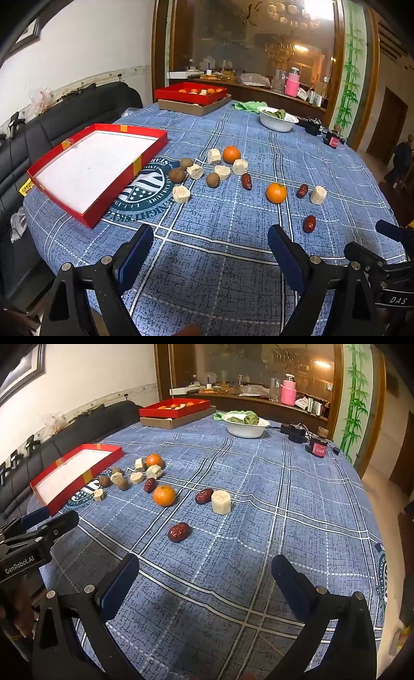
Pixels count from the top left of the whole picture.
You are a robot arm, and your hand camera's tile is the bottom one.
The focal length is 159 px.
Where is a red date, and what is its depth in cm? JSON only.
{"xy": [178, 532], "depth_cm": 18.2}
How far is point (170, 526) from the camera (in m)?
0.207
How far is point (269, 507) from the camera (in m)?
0.226
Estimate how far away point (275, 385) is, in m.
0.597
